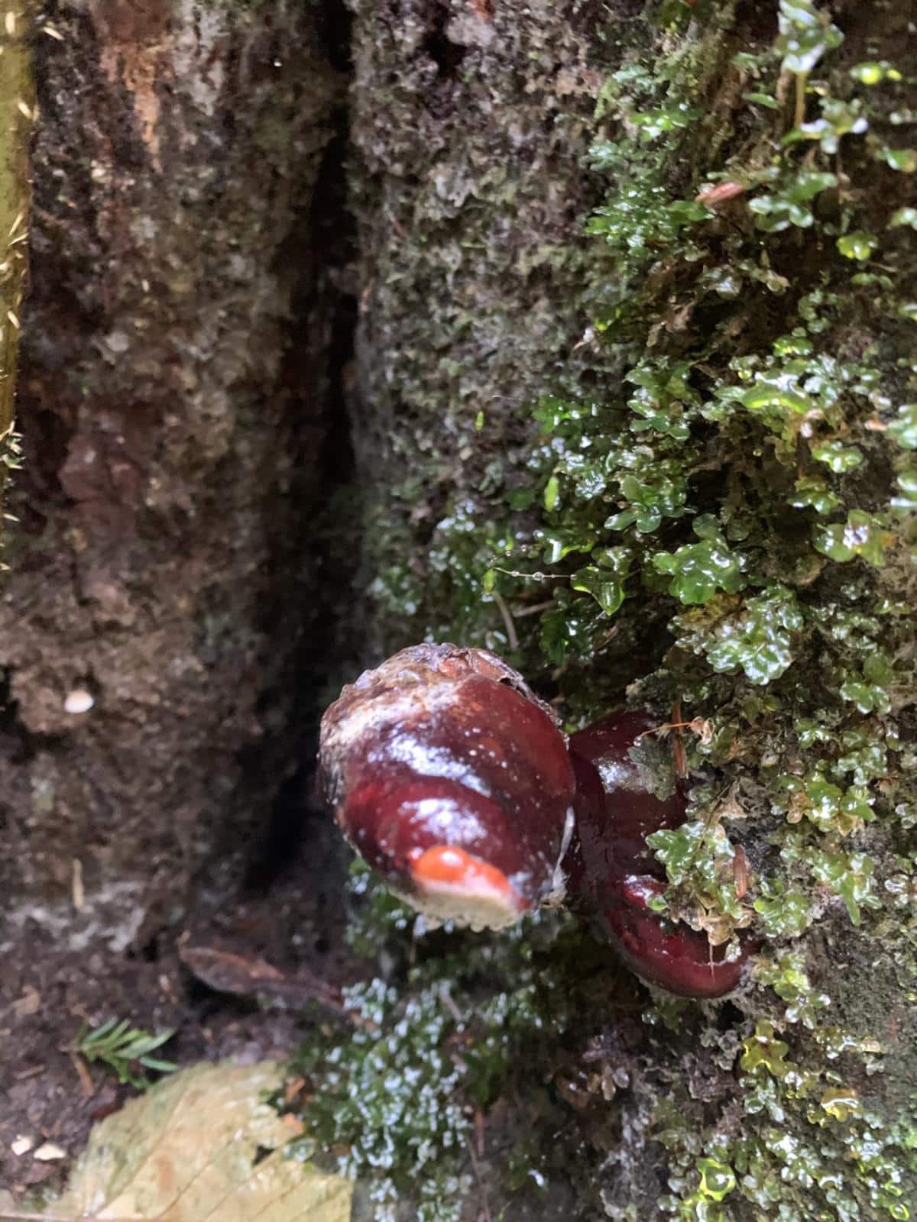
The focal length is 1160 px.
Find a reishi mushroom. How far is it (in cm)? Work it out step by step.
Location: (507, 809)
Opposite edges: (338, 699), (741, 959)
Span in the image = sqrt((741 - 338)^2 + (959 - 699)^2) = 480 px
Actual span: about 8.6 cm
Depth = focal length * actual span / span in the image = 1160 * 8.6 / 480 = 20.8 cm
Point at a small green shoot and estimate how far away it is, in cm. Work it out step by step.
Location: (124, 1050)
Opposite edges: (75, 1036), (177, 1067)
Span in the image = sqrt((177 - 75)^2 + (1067 - 1036)^2) = 107 px
Actual span: about 3.1 cm
Depth = focal length * actual span / span in the image = 1160 * 3.1 / 107 = 33.6 cm
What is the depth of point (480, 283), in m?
0.282
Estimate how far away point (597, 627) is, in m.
0.262
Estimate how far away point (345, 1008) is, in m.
0.349
